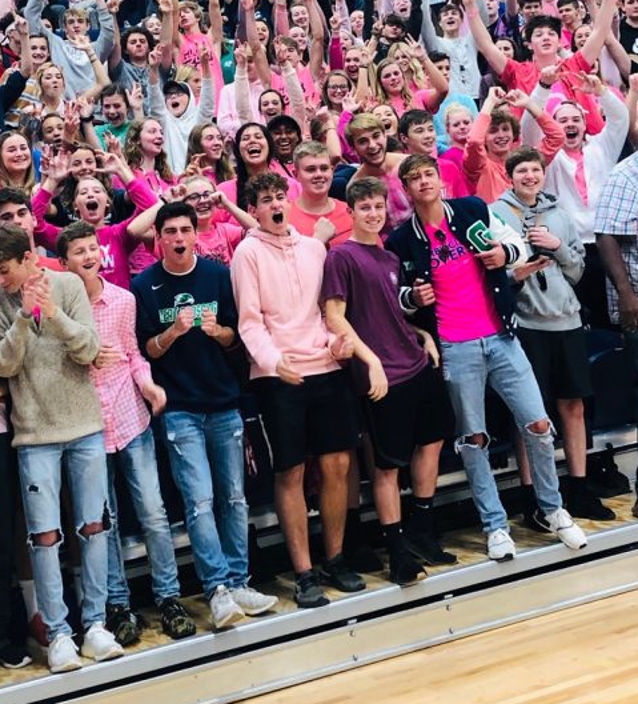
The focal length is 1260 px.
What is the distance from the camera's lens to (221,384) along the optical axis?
4.66 m

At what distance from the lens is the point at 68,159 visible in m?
5.15

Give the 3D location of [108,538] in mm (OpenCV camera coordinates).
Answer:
(-758, 669, 4525)

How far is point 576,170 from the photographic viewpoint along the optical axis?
586cm

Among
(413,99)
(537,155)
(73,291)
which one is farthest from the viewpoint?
(413,99)

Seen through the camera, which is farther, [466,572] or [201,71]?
[201,71]

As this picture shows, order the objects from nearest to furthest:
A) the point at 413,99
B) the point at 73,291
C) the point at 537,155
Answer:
1. the point at 73,291
2. the point at 537,155
3. the point at 413,99

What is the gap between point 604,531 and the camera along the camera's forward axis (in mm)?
5246

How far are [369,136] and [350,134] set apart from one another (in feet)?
0.32

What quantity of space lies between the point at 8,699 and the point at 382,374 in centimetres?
176

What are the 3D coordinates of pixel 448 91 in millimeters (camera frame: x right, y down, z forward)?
(721, -1457, 7035)

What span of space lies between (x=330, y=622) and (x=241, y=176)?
1.97 meters

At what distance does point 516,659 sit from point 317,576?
779 mm

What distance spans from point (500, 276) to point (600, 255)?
0.89 meters

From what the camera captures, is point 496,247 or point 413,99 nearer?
point 496,247

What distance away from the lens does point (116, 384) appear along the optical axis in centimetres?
453

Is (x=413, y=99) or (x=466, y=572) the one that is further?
(x=413, y=99)

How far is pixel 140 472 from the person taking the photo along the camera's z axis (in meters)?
4.52

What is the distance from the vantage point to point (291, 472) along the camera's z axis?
4.69 meters

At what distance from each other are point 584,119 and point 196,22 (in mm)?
3284

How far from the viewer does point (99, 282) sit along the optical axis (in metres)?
4.59

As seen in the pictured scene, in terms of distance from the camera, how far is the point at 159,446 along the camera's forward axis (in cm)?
494

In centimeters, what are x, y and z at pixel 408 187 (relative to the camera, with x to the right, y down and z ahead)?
(35, -65, 496)
